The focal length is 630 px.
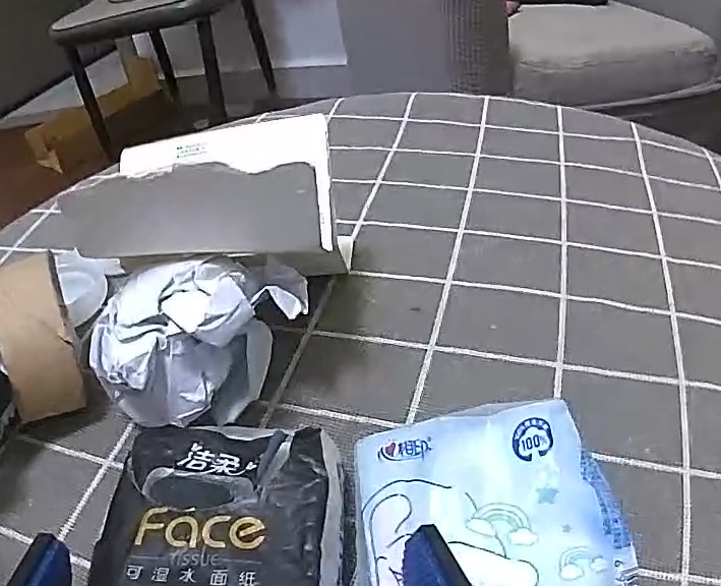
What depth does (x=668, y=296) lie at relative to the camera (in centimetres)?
20.7

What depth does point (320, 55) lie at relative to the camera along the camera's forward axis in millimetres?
1650

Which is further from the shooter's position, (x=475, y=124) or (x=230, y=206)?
(x=475, y=124)

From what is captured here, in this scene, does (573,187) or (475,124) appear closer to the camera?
(573,187)

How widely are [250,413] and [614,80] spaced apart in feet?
3.015

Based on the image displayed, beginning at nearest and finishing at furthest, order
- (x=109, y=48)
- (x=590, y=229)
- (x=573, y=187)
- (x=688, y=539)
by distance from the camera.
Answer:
(x=688, y=539), (x=590, y=229), (x=573, y=187), (x=109, y=48)

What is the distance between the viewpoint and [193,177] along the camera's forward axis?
0.505 feet

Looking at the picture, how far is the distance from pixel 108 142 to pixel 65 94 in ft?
3.438

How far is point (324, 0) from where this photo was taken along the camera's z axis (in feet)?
5.066

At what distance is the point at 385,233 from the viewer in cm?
24.6

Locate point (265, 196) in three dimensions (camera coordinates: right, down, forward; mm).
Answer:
(-23, -25, 157)

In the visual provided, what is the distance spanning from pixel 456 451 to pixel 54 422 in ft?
0.422

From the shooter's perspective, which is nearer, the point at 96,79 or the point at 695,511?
the point at 695,511

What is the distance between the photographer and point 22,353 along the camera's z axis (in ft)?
0.548

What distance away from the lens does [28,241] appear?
0.275 meters

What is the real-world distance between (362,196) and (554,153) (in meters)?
0.099

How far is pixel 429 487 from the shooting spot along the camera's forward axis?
0.445ft

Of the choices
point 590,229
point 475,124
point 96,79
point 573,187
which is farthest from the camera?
point 96,79

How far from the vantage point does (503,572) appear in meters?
0.119

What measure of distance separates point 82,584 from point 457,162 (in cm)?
23.3

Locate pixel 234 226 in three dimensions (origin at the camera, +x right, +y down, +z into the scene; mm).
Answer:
(-33, -18, 163)

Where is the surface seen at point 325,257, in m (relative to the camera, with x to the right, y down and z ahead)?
(-0.010, -0.010, 0.185)

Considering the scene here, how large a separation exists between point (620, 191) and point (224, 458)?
0.681 feet
